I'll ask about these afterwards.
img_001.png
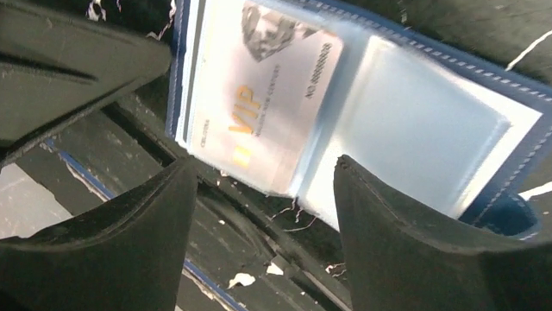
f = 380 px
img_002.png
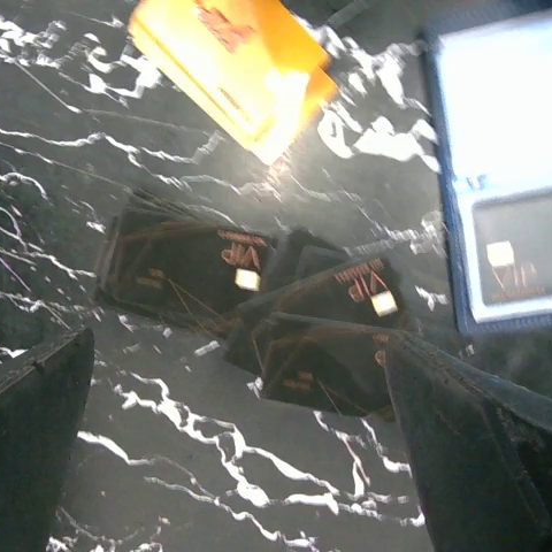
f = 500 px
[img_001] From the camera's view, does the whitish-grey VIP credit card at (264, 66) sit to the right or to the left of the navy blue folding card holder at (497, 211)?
left
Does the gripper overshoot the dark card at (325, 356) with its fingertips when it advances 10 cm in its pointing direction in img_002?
yes
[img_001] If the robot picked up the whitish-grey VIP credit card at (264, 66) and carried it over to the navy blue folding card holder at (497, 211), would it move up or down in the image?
down
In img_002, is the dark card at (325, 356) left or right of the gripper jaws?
right
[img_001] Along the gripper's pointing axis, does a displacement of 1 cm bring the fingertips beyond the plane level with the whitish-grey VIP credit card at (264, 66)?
no
